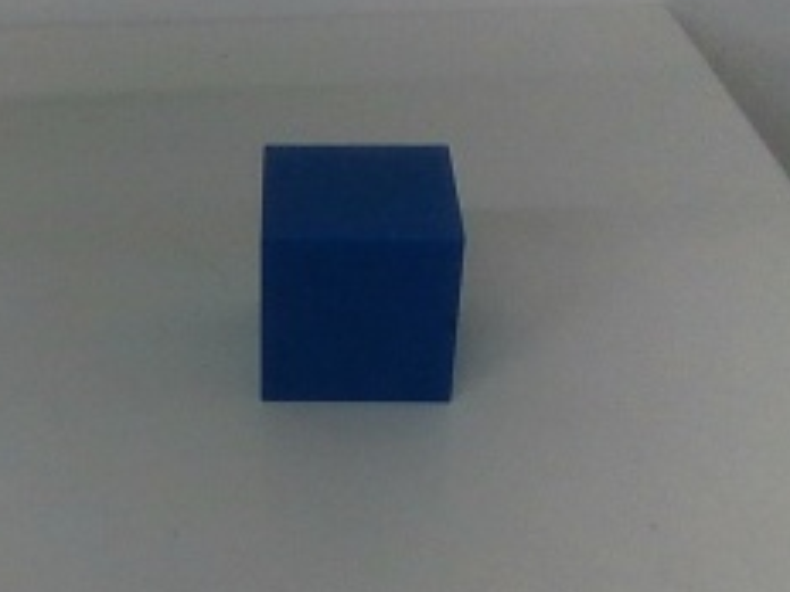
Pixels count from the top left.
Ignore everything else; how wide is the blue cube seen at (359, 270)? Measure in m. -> 0.048m
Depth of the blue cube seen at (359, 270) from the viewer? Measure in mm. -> 369mm
